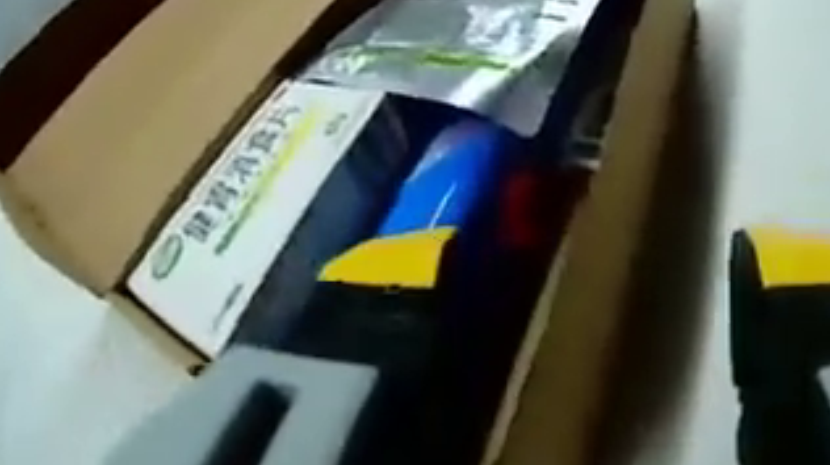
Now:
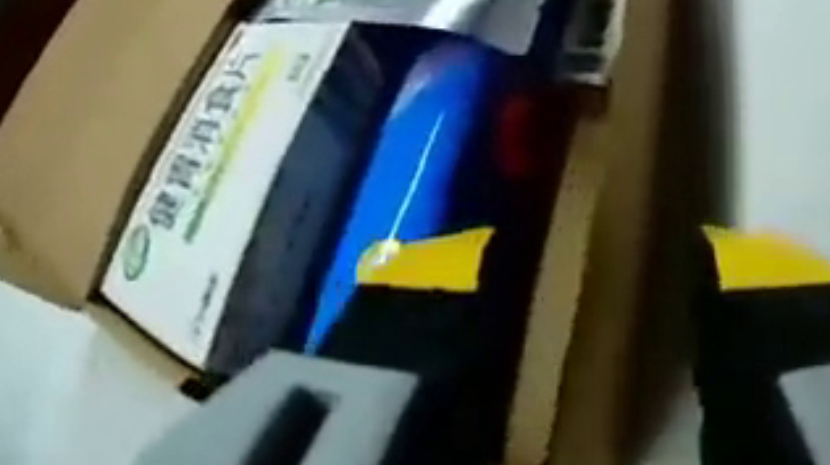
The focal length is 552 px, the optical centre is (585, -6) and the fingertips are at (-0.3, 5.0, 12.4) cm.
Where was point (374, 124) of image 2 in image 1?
[395, 182]
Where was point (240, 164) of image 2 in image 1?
[273, 197]
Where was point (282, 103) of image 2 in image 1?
[317, 152]
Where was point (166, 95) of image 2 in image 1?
[211, 130]
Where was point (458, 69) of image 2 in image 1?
[474, 144]
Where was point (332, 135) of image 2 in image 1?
[355, 185]
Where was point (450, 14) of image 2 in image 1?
[472, 95]
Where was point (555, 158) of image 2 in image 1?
[553, 234]
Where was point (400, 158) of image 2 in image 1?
[415, 213]
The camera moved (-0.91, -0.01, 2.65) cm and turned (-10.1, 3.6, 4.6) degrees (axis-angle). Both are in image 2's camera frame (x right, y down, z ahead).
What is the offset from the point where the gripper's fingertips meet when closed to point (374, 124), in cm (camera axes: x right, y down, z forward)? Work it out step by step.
Match in image 1: (395, 182)
Lens distortion: too large to triangulate
Depth by eye ≈ 16.7 cm
Right of the camera ≈ -6.9 cm
Down from the camera ≈ 4.3 cm
Offset = (right, down, depth) - fingertips = (-6.9, 4.3, 16.7) - (-0.3, 5.0, 12.4) = (-6.6, -0.7, 4.3) cm
Would closing now pinch that exact spot? no
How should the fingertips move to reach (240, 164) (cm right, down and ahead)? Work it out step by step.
Match in image 1: (273, 197)
Lens distortion: too large to triangulate
Depth by eye ≈ 13.1 cm
Right of the camera ≈ -9.9 cm
Down from the camera ≈ 4.9 cm
Offset = (right, down, depth) - fingertips = (-9.9, 4.9, 13.1) - (-0.3, 5.0, 12.4) = (-9.6, -0.1, 0.7) cm
Would closing now pinch that exact spot? no
